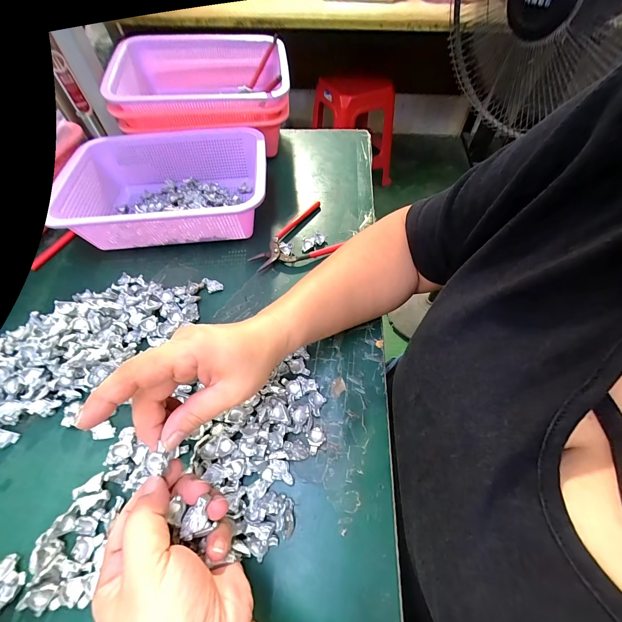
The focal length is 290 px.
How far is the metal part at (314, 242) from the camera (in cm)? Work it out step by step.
Edges: (301, 248), (326, 241)
True size ≈ 3.5 cm
Size in the image = √((326 − 301)² + (248 − 241)²) = 26 px
Distance from the camera = focal length × true size / size in the image = 290 × 3.5 / 26 = 39.0 cm
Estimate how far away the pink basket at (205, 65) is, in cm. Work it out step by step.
Edges: (105, 72), (288, 67)
True size ≈ 29.8 cm
Size in the image = √((288 − 105)² + (72 − 67)²) = 183 px
Distance from the camera = focal length × true size / size in the image = 290 × 29.8 / 183 = 47.2 cm
